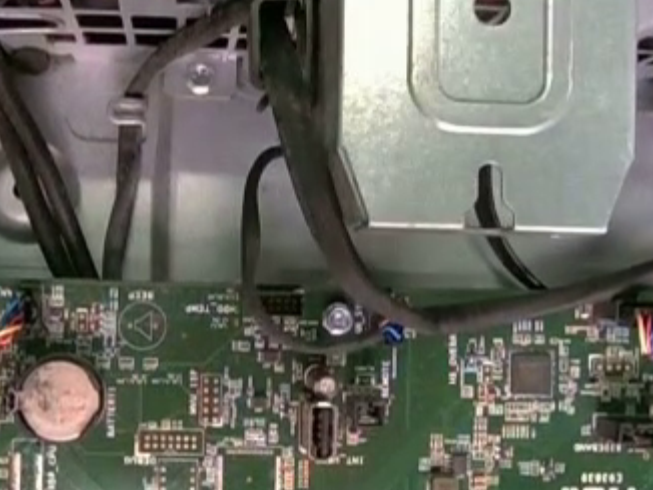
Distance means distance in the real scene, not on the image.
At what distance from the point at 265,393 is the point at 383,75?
0.10 metres

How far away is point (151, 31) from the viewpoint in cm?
19.6

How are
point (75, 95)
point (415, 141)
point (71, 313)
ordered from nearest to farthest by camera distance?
point (415, 141), point (71, 313), point (75, 95)

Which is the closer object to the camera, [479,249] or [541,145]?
[541,145]

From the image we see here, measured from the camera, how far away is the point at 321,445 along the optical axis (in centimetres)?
19.3

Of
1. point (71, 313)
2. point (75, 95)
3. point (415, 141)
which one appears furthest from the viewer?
point (75, 95)

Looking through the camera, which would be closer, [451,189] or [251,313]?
[451,189]

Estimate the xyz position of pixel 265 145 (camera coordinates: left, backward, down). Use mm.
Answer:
(17, -222, -28)

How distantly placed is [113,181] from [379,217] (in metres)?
0.11

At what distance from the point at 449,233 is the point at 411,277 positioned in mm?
93

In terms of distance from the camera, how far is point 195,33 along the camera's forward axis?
18.8 cm

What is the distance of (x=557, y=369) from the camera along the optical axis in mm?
219

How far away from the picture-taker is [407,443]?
21.0 cm

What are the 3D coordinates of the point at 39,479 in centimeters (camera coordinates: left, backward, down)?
(7.3, -19.3, 6.0)

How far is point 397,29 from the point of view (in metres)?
0.13

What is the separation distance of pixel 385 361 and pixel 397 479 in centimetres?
3.1

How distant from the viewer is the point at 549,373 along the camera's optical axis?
0.22 metres

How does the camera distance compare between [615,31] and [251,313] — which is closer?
[615,31]

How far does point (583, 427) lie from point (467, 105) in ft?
0.40

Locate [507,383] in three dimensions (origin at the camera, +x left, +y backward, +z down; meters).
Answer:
(-0.047, -0.216, 0.037)

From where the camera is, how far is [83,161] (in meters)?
0.22

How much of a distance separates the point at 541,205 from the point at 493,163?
0.034ft

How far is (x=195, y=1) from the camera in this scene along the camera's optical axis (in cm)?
17.6
